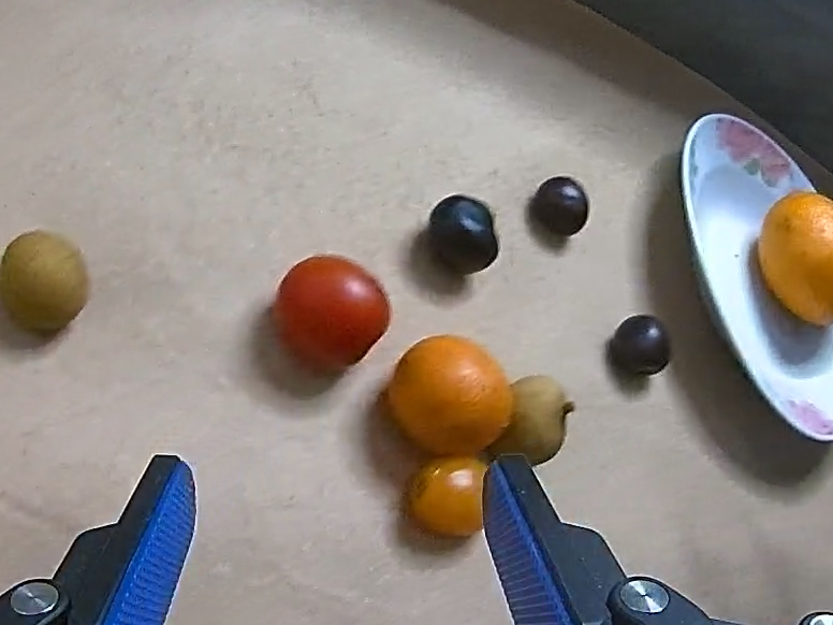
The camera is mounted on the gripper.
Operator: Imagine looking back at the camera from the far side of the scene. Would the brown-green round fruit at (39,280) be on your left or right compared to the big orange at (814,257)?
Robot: right
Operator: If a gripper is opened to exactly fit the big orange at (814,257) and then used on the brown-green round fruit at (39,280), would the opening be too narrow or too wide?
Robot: too wide
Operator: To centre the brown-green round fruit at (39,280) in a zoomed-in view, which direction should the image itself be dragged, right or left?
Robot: right
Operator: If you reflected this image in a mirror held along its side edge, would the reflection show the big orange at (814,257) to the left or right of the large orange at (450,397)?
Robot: left
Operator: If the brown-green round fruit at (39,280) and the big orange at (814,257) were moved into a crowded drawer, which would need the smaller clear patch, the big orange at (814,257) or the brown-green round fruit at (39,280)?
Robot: the brown-green round fruit
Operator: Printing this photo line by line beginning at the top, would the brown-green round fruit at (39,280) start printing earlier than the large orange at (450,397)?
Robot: yes
